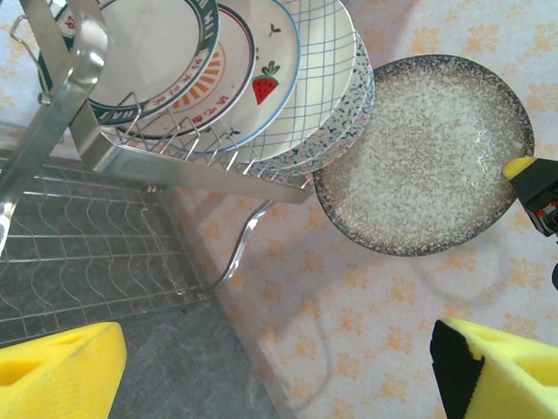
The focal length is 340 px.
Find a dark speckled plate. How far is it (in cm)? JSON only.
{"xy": [419, 185], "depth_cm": 45.7}
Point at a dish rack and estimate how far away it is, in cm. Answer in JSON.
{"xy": [96, 252], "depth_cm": 56.8}
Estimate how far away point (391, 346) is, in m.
0.66
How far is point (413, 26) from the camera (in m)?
0.64
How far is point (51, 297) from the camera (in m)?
0.48
